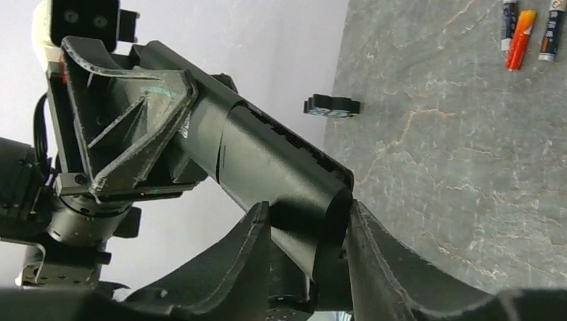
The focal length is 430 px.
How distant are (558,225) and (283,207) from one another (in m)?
0.211

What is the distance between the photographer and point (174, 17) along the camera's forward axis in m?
0.685

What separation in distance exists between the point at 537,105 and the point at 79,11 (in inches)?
12.41

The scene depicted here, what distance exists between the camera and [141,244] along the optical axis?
77.7cm

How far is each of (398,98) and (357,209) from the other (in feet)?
1.250

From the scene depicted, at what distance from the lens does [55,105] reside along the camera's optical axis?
0.841 feet

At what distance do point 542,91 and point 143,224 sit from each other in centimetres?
65.9

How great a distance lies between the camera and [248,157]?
0.162 m

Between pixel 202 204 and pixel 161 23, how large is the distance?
0.310 metres

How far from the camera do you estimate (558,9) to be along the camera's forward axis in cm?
27.0

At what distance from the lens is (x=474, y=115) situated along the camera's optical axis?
13.95 inches

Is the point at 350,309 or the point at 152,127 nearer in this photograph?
the point at 152,127

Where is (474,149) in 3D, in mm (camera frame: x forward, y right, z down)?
(350, 160, -9)

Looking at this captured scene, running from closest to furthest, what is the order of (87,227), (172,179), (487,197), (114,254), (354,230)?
(354,230)
(172,179)
(87,227)
(487,197)
(114,254)

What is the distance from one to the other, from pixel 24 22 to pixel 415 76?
1.837ft

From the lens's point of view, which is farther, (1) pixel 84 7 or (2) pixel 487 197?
(2) pixel 487 197

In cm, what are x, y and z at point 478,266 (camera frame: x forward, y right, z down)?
(33.2, 15.5, 8.4)

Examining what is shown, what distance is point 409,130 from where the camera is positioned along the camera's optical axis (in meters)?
0.458

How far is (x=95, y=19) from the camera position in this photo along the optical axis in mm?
295

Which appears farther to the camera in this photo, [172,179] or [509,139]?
[509,139]

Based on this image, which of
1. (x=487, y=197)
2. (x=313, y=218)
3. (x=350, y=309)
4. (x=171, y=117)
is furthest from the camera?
(x=350, y=309)

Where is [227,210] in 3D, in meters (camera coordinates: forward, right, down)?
(0.795, -0.100, 0.091)

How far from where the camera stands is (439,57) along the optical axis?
16.34 inches
